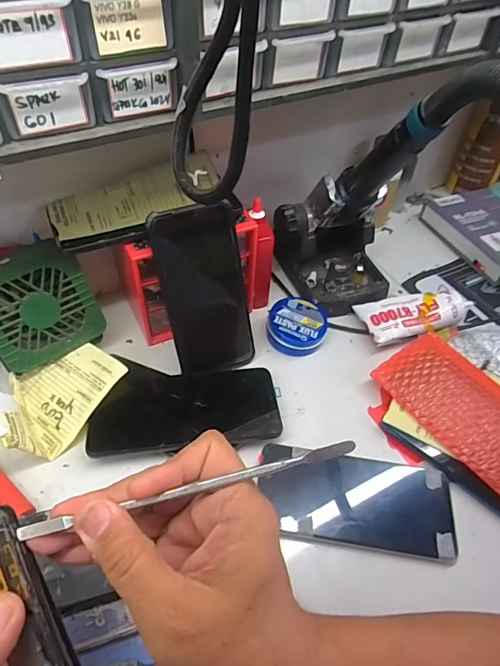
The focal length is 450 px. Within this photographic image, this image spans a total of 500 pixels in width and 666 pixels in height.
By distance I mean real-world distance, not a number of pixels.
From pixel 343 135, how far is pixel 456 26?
8.01 inches

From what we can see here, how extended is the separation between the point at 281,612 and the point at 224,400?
0.717ft

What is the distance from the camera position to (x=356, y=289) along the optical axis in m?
0.51

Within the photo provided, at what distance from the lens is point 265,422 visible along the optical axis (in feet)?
1.31

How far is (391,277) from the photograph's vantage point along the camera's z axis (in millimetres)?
564

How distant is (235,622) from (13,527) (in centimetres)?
11.6

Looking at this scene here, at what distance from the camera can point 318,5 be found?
0.30 m

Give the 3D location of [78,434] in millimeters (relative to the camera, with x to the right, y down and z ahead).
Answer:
(-148, 88, 388)

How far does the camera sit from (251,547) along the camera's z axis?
0.670 ft

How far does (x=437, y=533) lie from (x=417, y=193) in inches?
20.86

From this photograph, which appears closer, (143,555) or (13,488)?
(143,555)

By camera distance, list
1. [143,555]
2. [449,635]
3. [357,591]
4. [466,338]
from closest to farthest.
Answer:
[143,555] → [449,635] → [357,591] → [466,338]

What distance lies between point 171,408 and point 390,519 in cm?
20.6

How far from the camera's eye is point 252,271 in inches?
18.39

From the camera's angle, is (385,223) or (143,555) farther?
(385,223)

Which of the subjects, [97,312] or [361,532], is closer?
[361,532]

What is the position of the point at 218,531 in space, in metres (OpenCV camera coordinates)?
(-0.015, 0.094, 0.212)

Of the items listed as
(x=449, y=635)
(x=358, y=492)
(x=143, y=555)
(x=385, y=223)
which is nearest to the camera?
(x=143, y=555)

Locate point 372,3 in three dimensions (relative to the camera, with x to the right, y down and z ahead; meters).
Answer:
(0.087, -0.234, 0.318)

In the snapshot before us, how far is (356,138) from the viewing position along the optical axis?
0.56 metres

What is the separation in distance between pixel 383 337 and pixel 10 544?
0.37 metres

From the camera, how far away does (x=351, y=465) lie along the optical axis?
0.38 meters

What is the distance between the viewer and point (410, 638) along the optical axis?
9.35 inches
